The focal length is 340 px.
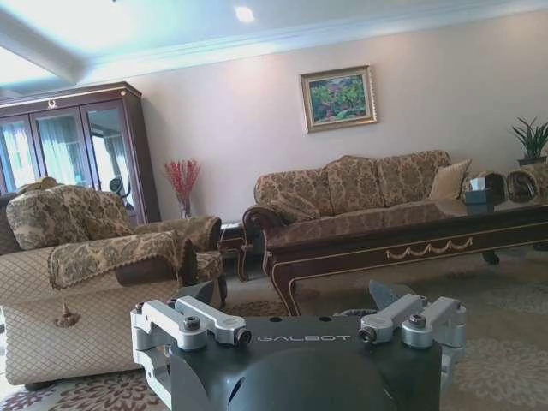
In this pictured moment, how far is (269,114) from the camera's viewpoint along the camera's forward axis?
12.180 feet

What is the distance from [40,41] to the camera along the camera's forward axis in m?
3.100

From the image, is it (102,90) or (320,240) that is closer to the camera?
(320,240)

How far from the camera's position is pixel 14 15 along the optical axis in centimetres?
274.0

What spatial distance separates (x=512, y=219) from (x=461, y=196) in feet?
4.329

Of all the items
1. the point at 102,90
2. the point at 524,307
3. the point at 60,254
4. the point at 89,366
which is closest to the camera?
the point at 60,254

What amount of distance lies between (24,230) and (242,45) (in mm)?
2969

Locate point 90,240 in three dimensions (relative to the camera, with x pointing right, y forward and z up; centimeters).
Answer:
(-99.8, 180.6, -15.8)

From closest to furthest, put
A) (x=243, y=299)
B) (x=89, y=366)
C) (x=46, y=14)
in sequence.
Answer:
(x=89, y=366), (x=243, y=299), (x=46, y=14)

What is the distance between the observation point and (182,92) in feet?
12.132

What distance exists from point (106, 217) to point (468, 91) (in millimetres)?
3801

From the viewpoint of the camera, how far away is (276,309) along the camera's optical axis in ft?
7.176

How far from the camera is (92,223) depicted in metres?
1.852

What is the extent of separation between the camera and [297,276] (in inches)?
68.49

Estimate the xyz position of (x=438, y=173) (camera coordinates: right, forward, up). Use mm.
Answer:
(1602, 3297, 369)

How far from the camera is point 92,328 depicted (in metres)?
1.538

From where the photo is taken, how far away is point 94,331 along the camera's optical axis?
1538 millimetres

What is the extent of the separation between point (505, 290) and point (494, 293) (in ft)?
0.223

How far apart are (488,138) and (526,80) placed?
73.9 cm

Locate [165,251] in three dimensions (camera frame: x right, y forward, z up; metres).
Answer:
(-0.457, 1.402, -0.168)

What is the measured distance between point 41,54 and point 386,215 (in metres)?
3.455

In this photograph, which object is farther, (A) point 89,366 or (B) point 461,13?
(B) point 461,13

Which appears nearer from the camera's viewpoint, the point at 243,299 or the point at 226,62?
the point at 243,299
